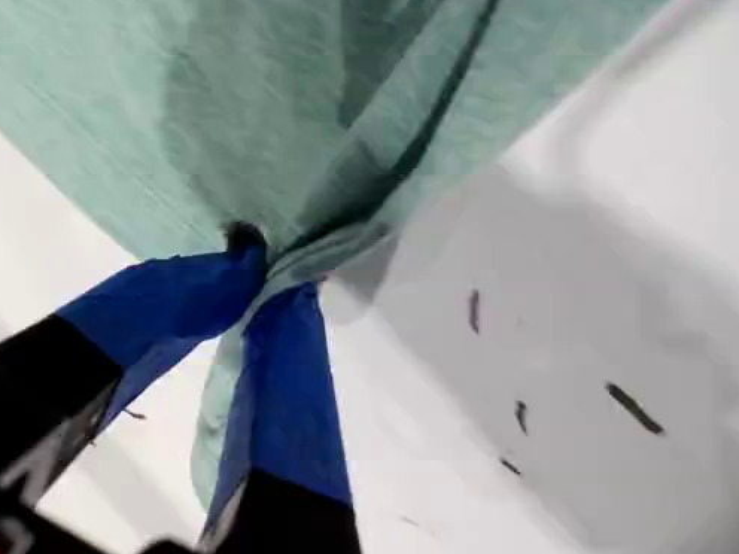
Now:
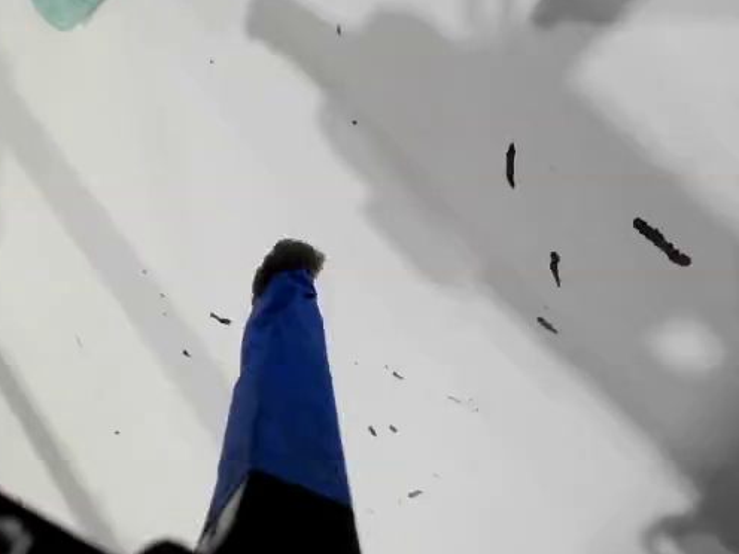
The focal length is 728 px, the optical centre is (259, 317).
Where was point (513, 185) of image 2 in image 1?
[479, 341]
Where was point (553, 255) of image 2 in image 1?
[519, 404]
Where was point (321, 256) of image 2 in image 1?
hidden
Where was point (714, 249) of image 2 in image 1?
[685, 420]
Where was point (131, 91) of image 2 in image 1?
[6, 186]
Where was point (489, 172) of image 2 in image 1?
[453, 326]
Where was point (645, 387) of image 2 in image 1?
[606, 524]
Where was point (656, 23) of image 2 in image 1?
[646, 213]
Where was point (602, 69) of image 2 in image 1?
[583, 248]
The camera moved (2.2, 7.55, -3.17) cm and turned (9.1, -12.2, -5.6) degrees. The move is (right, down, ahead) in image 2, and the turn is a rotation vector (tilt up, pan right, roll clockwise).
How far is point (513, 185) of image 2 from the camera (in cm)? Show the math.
Same point in image 1: (479, 341)
Lens distortion: small
With the camera's turn undone = (479, 341) rotated by (-9.1, 12.2, 5.6) degrees = (660, 499)
Parallax in y = 499 - 185 = 314 px
Pixels from centre = 499 - 317 = 182 px
Depth = (focal length * move down - pixels from centre * move ahead) / parallax = (728 * 7.55 - 182 * (-3.17)) / 314 = (5496.4 - (-576.94)) / 314 = 6073.34 / 314 = 19.3 cm
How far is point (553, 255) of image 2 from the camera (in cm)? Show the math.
Same point in image 1: (519, 404)
Lens distortion: small
With the camera's turn undone = (519, 404) rotated by (-9.1, 12.2, 5.6) degrees = (708, 579)
Parallax in y = 579 - 255 = 324 px
Pixels from centre = 579 - 317 = 262 px
Depth = (focal length * move down - pixels from centre * move ahead) / parallax = (728 * 7.55 - 262 * (-3.17)) / 324 = (5496.4 - (-830.54)) / 324 = 6326.94 / 324 = 19.5 cm
